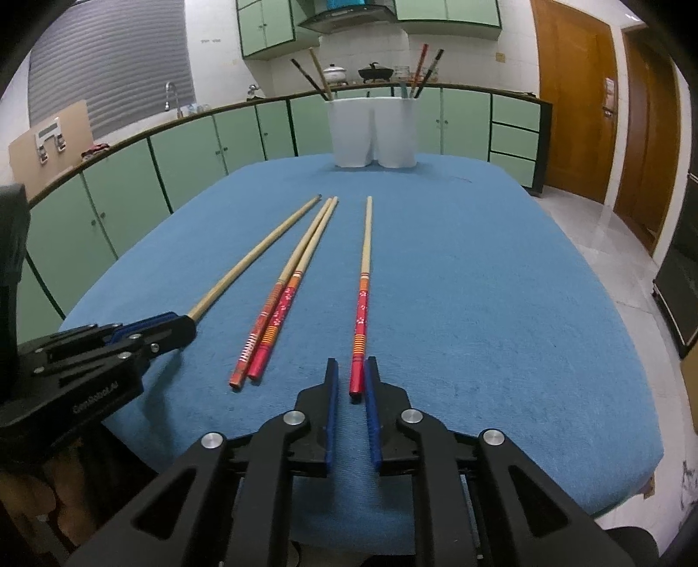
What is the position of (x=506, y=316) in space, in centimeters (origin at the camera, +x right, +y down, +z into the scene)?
(9.9, 1.2, 14.8)

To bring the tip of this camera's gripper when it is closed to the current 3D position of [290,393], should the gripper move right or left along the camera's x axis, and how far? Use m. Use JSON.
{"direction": "left", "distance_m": 0.030}

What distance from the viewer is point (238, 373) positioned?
13.0 cm

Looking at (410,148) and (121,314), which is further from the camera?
(410,148)

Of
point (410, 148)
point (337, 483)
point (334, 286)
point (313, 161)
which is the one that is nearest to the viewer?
point (337, 483)

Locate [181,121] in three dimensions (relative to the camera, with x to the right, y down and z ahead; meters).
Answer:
(-0.991, -1.033, 1.092)

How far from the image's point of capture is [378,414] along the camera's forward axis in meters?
0.086

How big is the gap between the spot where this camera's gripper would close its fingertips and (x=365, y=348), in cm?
1.7

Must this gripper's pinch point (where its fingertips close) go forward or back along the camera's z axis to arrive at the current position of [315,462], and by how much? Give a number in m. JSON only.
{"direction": "back", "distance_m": 0.065}

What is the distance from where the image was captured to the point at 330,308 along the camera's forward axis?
0.168m

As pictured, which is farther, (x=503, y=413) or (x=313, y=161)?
(x=313, y=161)

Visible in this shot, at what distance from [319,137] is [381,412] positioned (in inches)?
95.50

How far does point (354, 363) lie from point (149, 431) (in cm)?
12.5

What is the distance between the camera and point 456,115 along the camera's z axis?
149.3 cm

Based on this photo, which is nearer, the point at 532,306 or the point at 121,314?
the point at 532,306

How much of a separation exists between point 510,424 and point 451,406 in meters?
0.031

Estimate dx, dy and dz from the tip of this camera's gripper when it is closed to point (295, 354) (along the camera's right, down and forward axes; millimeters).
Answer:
(-31, -5, 14)

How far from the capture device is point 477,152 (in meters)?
1.622

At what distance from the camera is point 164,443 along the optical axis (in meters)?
0.101

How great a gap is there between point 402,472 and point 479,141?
212.5 centimetres

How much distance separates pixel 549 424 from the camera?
0.092 meters

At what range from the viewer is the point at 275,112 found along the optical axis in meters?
1.791

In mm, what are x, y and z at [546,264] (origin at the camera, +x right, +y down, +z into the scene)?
(170, -28, 184)

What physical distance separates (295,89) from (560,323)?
315.3cm

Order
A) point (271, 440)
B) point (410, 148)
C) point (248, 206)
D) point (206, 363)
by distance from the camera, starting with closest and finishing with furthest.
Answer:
point (271, 440), point (206, 363), point (248, 206), point (410, 148)

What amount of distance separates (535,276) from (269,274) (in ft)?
0.692

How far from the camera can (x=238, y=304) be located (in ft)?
0.587
